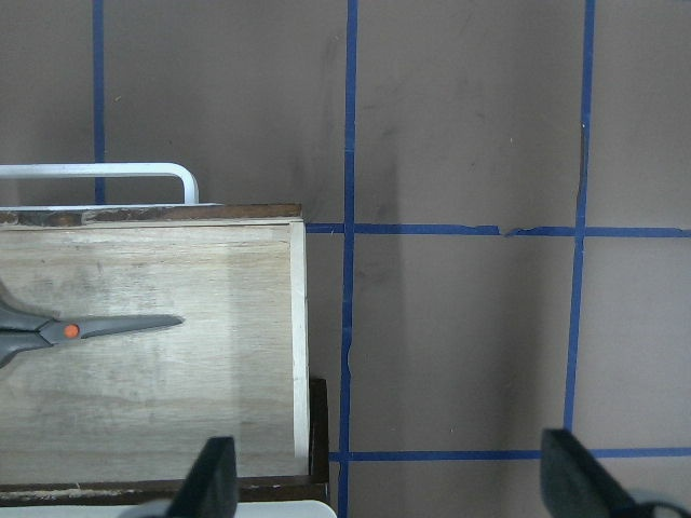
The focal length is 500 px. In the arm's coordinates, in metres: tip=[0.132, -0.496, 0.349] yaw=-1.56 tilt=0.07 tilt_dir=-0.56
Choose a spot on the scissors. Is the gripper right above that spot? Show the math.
Scissors: pixel (25, 331)
Where the gripper would land: (347, 305)
Gap right in the picture ≈ -0.251 m
Gap up in the picture ≈ 0.000 m
Picture right, in the arm's axes = (cos(yaw), sin(yaw)) = (cos(-1.56), sin(-1.56)) = (0.011, -1.000)
Picture up, in the arm's axes = (-sin(yaw), cos(yaw)) = (1.000, 0.011)
Move = gap right * picture right + gap up * picture up = -0.251 * (0.011, -1.000) + 0.000 * (1.000, 0.011) = (-0.003, 0.251) m
Target = tip + move = (0.132, -0.496) + (-0.003, 0.251) = (0.129, -0.245) m
Distance to move = sqrt((-0.003)^2 + 0.251^2) = 0.251 m
Lined up (within 0.02 m)? 0.251 >= 0.02, so no
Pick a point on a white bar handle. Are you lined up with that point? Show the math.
White bar handle: pixel (39, 172)
Where the gripper would land: (347, 305)
Gap right in the picture ≈ -0.222 m
Gap up in the picture ≈ 0.117 m
Picture right, in the arm's axes = (cos(yaw), sin(yaw)) = (cos(-1.56), sin(-1.56)) = (0.011, -1.000)
Picture up, in the arm's axes = (-sin(yaw), cos(yaw)) = (1.000, 0.011)
Move = gap right * picture right + gap up * picture up = -0.222 * (0.011, -1.000) + 0.117 * (1.000, 0.011) = (0.115, 0.223) m
Target = tip + move = (0.132, -0.496) + (0.115, 0.223) = (0.247, -0.273) m
Distance to move = sqrt(0.115^2 + 0.223^2) = 0.251 m
Lined up (within 0.02 m)? 0.251 >= 0.02, so no
